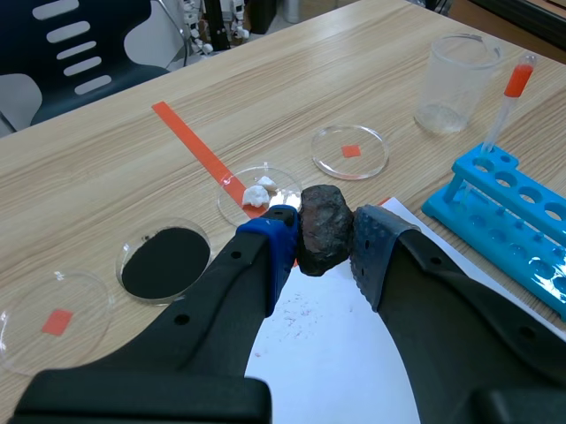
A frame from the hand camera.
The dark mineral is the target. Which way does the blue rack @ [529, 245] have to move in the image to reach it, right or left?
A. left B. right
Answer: A
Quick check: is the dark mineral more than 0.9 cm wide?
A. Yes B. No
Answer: A
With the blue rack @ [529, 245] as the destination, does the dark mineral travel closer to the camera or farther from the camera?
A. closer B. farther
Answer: B
